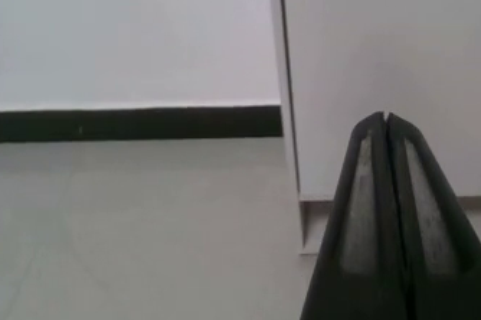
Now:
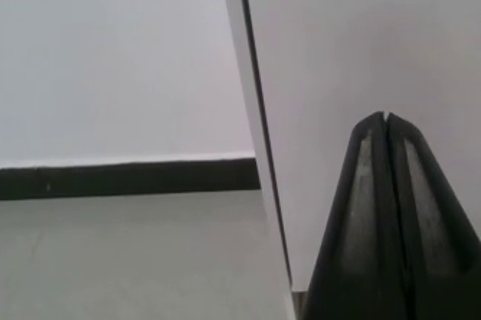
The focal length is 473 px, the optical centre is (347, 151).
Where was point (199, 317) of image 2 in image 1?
[219, 237]
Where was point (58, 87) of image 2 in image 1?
[98, 33]
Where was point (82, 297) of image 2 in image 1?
[115, 220]
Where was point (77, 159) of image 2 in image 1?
[108, 103]
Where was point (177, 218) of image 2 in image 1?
[197, 158]
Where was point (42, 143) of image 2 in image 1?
[79, 87]
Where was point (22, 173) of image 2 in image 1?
[59, 116]
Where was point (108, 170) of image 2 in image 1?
[136, 114]
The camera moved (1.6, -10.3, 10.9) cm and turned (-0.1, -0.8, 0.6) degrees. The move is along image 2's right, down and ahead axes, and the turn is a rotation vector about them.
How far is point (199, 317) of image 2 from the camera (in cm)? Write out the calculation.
Match in image 1: (219, 237)
Lens distortion: small
Corrected for the turn = (219, 237) rotated by (0.1, 0.8, -0.6) degrees = (227, 237)
Parallax in y = 237 - 317 = -80 px
Pixels from centre = 237 - 151 = 86 px
Depth = (focal length * move down - pixels from centre * move ahead) / parallax = (473 * (-10.3) - 86 * 10.9) / (-80) = (-4871.9 - 937.4) / (-80) = -5809.3 / (-80) = 72.6 cm
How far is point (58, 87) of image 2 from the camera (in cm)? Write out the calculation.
Match in image 1: (98, 33)
Lens distortion: small
Corrected for the turn = (98, 33) rotated by (0.1, 0.8, -0.6) degrees = (105, 36)
Parallax in y = 36 - 87 = -51 px
Pixels from centre = 36 - 151 = -115 px
Depth = (focal length * move down - pixels from centre * move ahead) / parallax = (473 * (-10.3) - (-115) * 10.9) / (-51) = (-4871.9 - (-1253.5)) / (-51) = -3618.4 / (-51) = 70.9 cm
